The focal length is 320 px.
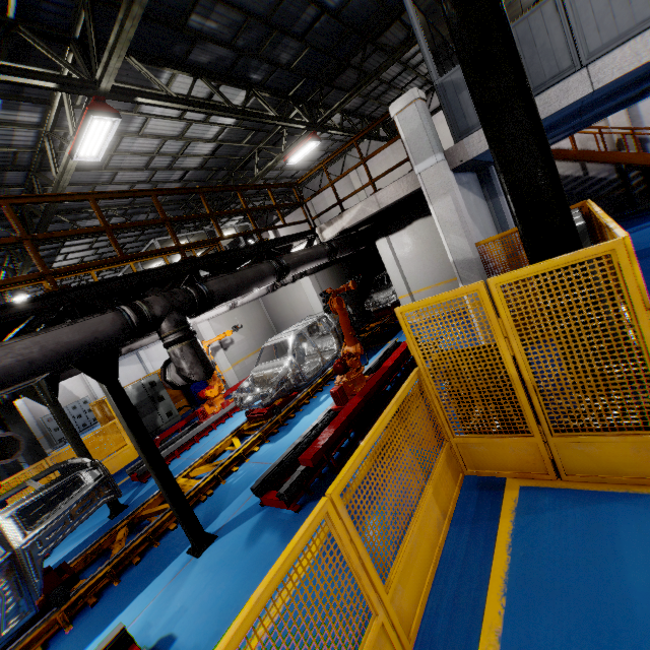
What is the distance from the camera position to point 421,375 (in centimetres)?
379

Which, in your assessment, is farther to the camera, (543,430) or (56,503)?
(56,503)

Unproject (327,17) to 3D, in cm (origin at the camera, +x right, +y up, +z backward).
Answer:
(7, 832, -880)

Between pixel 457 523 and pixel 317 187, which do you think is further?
pixel 317 187

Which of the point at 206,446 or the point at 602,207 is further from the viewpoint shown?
the point at 602,207

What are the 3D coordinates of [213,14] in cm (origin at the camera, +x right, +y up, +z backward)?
(-248, 692, -725)

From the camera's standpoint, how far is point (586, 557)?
262cm

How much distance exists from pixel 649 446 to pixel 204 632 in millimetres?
4748

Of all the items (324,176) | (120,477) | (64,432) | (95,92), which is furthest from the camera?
(324,176)

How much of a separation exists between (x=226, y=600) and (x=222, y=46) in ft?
36.4

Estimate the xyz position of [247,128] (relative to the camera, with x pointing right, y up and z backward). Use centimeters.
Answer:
(-292, 738, -1221)

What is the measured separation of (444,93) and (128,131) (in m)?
8.91

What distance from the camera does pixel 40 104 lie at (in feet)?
24.6

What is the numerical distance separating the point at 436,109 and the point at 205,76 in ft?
40.6

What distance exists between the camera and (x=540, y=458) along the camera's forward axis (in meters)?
3.42

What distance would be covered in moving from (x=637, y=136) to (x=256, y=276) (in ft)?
55.0

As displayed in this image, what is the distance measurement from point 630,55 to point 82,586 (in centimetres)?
1129

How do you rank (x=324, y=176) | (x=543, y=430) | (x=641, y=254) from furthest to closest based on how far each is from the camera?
(x=324, y=176), (x=641, y=254), (x=543, y=430)

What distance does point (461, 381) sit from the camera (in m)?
3.60

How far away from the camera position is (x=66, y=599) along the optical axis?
4648mm

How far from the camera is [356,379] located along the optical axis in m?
6.93

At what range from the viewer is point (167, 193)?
232 inches

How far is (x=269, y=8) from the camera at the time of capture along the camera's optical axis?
7727 millimetres
